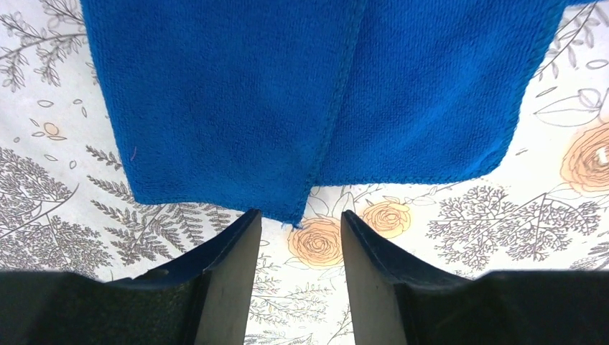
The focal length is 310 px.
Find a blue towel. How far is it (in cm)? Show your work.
Location: (276, 97)
Edge pixels: (108, 112), (518, 112)
Apparent size = 518 - 108 = 410 px
Physical size ≈ 17.9 cm
Distance = focal length · physical size / apparent size = 310 · 17.9 / 410 = 13.5 cm
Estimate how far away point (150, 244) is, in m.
0.199
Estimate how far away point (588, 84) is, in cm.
12.7
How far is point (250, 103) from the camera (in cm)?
14.0
